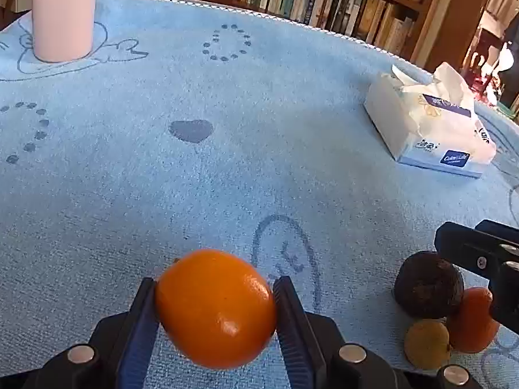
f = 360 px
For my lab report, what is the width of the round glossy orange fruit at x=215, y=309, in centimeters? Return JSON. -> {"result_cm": 3.5}
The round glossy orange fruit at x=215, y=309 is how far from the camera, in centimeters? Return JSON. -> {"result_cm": 10.0}
